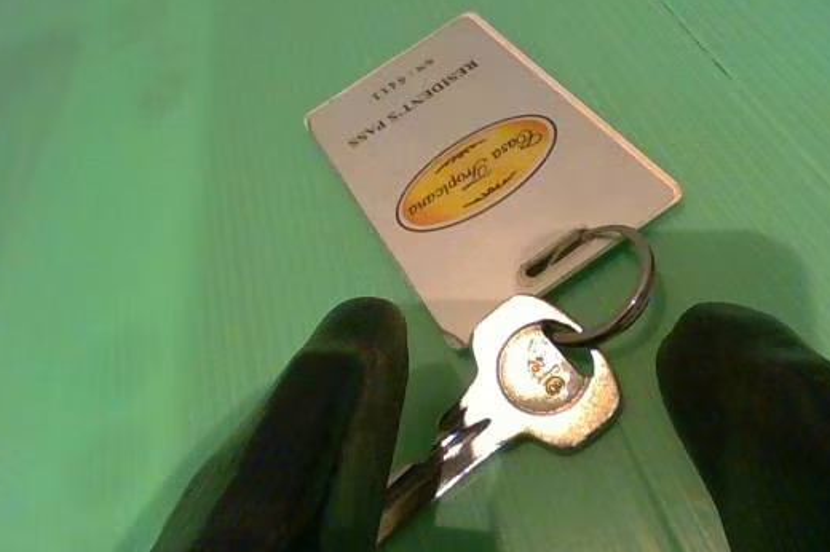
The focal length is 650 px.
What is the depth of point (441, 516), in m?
0.109
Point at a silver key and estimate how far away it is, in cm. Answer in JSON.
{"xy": [527, 383], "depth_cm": 11.0}
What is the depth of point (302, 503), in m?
0.061
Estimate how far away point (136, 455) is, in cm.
14.3
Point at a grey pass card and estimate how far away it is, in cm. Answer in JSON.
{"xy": [478, 169], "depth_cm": 14.3}
